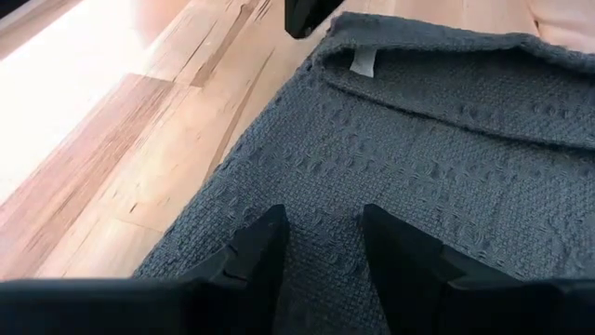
The z-distance from the camera to the spot at pixel (313, 104) is 14.0cm.
The z-distance from the camera to the spot at pixel (494, 128) is 12.7cm.
The z-distance from the camera to the spot at pixel (360, 190) is 11.8cm.
The z-distance from the camera to the spot at pixel (75, 203) is 12.2cm.
